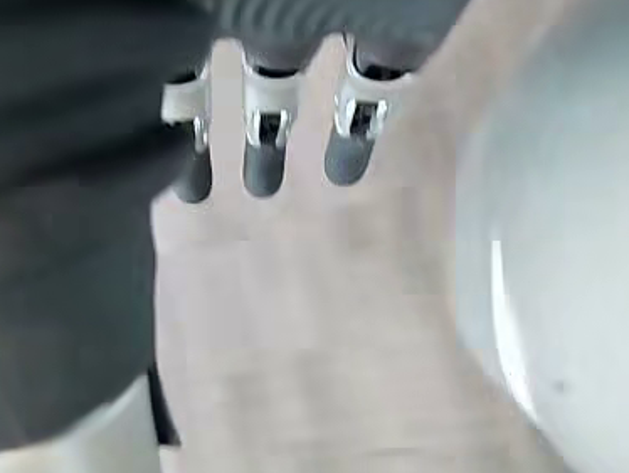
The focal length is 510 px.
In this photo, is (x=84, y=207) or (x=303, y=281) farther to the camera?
(x=303, y=281)

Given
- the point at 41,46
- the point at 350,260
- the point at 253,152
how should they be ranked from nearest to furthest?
the point at 41,46, the point at 253,152, the point at 350,260

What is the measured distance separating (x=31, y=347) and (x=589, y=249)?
16.5cm

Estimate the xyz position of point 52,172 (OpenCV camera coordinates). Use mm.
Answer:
(-24, -6, 43)

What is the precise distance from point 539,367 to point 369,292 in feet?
1.466

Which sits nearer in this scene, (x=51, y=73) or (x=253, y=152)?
(x=51, y=73)

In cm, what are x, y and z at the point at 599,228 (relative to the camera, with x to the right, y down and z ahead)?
(8.3, -0.3, 16.7)

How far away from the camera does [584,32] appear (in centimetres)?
18.2

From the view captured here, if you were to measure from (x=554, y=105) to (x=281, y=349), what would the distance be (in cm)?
52.3

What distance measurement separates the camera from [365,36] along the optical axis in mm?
78

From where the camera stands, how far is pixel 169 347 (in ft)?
2.330

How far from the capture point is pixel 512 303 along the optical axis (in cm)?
19.5

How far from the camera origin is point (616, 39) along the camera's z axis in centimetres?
17.0

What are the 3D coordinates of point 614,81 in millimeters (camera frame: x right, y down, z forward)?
(88, -46, 168)

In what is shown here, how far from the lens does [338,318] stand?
64.0 cm

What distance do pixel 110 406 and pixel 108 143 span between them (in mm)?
28

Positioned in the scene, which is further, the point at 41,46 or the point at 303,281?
the point at 303,281

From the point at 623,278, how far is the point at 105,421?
152 mm

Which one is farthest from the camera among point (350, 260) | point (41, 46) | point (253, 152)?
point (350, 260)

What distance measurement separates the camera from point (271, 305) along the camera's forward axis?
669 millimetres

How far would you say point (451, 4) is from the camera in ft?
0.253

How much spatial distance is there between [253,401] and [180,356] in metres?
0.125

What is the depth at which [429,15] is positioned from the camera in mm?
77
